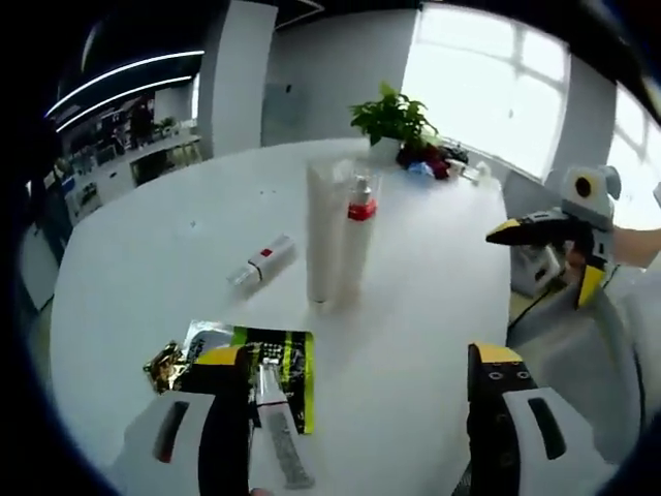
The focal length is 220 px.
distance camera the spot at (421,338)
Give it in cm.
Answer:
Roughly 25.3 cm from the viewpoint.
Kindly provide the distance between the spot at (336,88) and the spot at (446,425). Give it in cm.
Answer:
Straight line: 292.5 cm.
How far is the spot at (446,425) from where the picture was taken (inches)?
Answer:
6.4 in or so.
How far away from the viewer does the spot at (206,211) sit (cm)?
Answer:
42.2 cm from the camera.
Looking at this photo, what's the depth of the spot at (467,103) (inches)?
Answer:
Depth: 60.3 in.
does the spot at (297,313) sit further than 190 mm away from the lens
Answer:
yes
